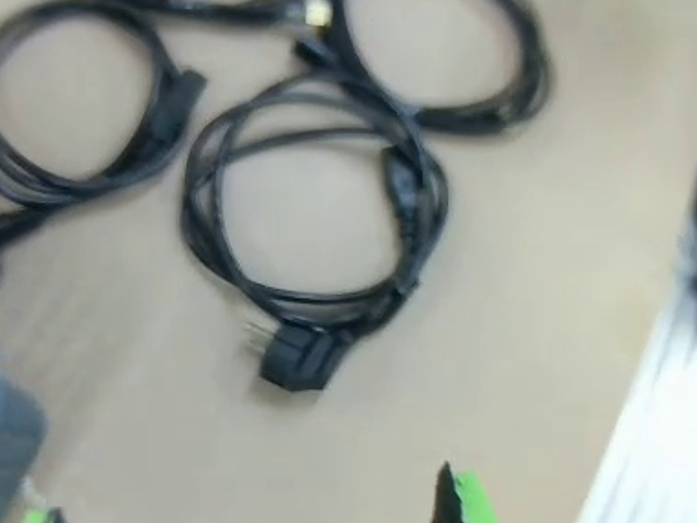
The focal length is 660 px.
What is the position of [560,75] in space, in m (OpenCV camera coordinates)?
(0.163, -0.143, 0.479)

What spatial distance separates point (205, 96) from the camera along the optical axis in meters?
0.41

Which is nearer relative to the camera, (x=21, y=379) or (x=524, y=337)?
(x=21, y=379)

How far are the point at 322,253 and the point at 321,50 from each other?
0.14 metres

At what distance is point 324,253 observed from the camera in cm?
39.6

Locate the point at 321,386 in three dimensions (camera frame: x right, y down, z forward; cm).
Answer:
(-1.4, 6.8, 35.5)

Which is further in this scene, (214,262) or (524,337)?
(524,337)

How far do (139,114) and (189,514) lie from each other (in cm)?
24.6

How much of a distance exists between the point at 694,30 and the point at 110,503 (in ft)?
2.00

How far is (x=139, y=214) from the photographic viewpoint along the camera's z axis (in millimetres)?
380

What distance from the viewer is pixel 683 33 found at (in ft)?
1.74

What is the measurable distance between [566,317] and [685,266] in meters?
0.30

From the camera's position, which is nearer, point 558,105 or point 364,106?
point 364,106

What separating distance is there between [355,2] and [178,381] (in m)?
0.29

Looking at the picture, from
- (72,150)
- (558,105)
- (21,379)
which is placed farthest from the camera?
(558,105)

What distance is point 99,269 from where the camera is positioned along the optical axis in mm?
366

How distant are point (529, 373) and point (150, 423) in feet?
0.75

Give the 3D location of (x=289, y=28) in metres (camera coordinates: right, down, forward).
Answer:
(-0.037, -0.162, 0.441)

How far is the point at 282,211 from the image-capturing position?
399 mm

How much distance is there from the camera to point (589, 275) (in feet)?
1.41

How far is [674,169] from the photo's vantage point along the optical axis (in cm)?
47.7

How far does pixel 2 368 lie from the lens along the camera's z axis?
0.34 m

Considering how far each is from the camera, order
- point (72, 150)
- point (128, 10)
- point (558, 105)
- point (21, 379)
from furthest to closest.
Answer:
1. point (558, 105)
2. point (128, 10)
3. point (72, 150)
4. point (21, 379)
